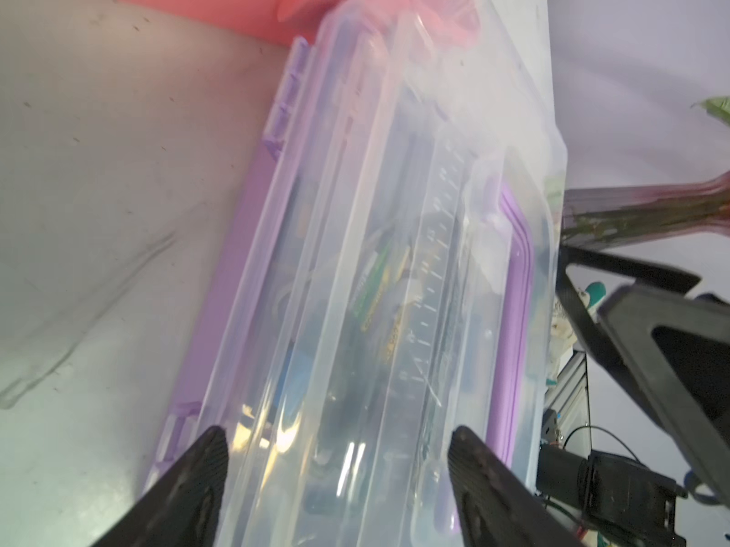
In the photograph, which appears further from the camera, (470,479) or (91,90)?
(91,90)

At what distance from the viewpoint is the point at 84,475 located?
0.13 metres

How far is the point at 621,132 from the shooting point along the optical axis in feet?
1.90

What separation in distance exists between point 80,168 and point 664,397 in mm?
261

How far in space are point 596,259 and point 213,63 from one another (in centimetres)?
22.6

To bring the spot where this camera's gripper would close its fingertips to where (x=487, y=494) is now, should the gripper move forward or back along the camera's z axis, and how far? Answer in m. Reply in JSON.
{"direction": "back", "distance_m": 0.019}

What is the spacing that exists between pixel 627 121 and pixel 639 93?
0.04m

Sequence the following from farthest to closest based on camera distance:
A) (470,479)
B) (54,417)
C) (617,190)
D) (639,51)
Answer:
1. (639,51)
2. (617,190)
3. (54,417)
4. (470,479)

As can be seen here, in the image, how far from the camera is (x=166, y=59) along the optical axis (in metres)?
0.15

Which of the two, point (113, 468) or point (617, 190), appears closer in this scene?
point (113, 468)

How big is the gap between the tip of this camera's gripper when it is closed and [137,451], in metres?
0.12

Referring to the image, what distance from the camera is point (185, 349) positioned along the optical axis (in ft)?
0.52

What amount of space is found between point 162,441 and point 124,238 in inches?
3.88

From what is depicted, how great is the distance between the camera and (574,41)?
1.938 ft

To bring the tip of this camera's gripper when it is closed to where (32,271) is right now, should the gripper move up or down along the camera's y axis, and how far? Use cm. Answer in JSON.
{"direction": "up", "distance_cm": 5.0}

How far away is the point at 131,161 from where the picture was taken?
0.14 meters

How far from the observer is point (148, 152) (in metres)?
0.15

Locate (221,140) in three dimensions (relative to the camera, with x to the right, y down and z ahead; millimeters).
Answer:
(-83, -71, 170)

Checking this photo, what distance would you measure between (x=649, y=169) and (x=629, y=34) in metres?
0.21

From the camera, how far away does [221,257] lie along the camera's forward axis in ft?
0.56

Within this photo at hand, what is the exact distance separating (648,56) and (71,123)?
77.3cm

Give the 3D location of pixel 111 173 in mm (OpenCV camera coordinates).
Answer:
(-120, -44, 136)

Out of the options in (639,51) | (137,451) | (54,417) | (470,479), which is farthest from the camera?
(639,51)

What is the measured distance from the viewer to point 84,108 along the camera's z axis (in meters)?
0.13

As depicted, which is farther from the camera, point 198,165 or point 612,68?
point 612,68

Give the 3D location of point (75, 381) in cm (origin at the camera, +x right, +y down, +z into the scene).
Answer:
(-13.0, 4.5, 12.9)

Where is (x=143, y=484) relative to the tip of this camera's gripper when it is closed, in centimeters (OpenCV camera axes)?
(-10.5, 4.9, 5.1)
